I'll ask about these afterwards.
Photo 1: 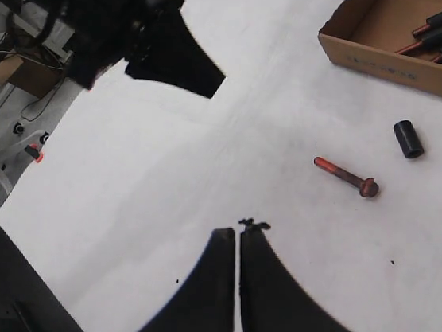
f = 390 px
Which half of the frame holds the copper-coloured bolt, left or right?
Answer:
right
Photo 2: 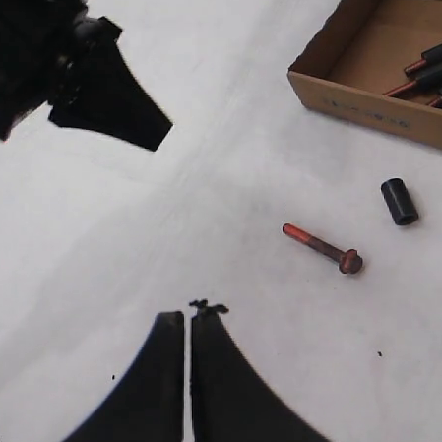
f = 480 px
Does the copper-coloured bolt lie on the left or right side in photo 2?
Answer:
right
